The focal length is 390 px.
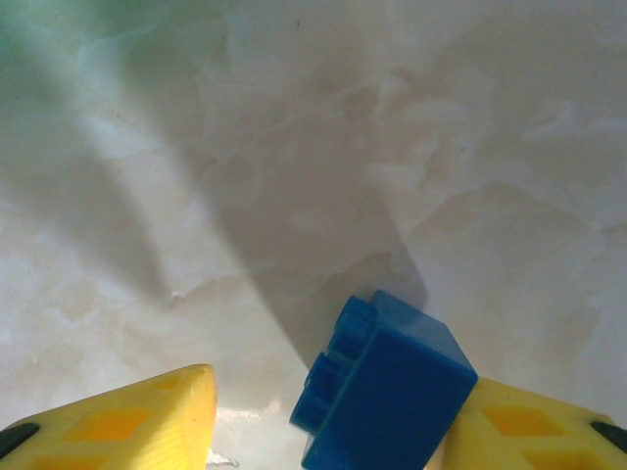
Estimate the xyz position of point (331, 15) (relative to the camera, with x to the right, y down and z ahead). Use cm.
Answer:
(0.4, -5.3, 9.0)

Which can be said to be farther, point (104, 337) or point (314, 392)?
point (104, 337)

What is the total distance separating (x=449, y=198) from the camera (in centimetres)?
9.4

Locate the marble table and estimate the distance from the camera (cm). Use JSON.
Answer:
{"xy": [294, 147], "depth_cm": 9.4}

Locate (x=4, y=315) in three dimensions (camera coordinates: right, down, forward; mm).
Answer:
(-83, 21, 103)

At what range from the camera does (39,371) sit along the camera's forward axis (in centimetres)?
10.4

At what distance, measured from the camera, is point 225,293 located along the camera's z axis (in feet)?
0.33

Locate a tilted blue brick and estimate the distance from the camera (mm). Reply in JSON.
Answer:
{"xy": [387, 392], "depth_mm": 71}

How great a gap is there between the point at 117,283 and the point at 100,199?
0.073 ft

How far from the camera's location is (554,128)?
90 mm

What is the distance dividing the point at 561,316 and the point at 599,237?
21mm

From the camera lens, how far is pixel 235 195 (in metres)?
0.10

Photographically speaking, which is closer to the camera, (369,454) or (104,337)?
(369,454)

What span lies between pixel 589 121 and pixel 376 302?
66 mm

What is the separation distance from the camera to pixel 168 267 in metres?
0.10

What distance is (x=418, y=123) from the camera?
3.61 inches

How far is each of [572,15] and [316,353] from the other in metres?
0.10

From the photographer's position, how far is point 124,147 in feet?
0.31
